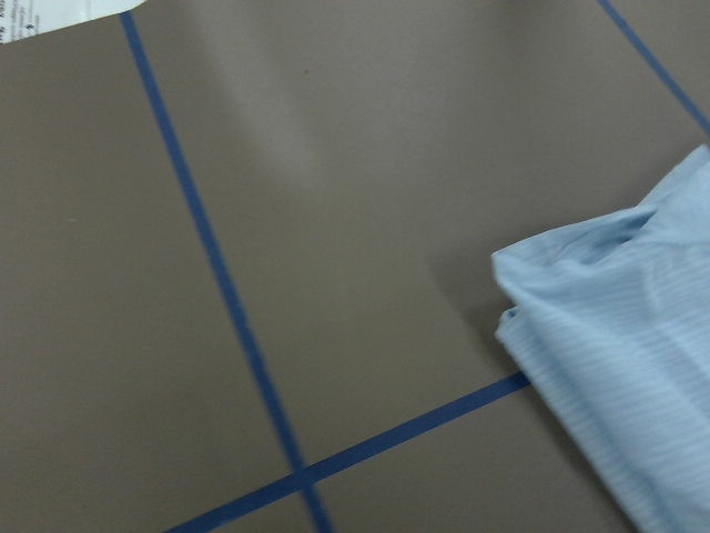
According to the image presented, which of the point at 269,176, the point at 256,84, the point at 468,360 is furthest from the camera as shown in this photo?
the point at 256,84

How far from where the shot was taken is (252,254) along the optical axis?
35.7 centimetres

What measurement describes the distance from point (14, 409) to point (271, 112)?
26.6cm

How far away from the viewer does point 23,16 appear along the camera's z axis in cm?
56.4

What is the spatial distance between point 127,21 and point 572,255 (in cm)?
40.2

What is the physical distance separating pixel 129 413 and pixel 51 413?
4.7cm

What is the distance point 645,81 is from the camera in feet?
1.396

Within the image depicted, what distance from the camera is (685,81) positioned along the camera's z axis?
0.427 meters

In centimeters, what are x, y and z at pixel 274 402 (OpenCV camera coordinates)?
(-5.0, 8.2, 32.0)

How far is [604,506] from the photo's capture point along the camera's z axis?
30.3 centimetres

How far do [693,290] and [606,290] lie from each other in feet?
0.204

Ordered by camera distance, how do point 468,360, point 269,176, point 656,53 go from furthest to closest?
point 656,53
point 269,176
point 468,360

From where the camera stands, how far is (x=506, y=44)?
43.5cm

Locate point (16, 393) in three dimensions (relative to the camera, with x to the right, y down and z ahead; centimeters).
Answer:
(-21.0, 7.7, 31.7)

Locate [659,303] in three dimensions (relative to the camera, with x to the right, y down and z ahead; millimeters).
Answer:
(206, 23, 348)

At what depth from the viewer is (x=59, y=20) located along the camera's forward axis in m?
0.565

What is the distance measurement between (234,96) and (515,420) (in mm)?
313

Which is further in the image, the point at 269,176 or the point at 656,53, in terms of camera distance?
the point at 656,53

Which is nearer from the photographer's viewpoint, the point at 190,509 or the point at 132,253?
the point at 190,509

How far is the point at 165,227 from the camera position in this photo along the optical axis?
0.363 metres

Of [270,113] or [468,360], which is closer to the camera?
[468,360]

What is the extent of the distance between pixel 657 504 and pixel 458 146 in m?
0.270

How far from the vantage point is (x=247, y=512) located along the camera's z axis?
29.7 centimetres
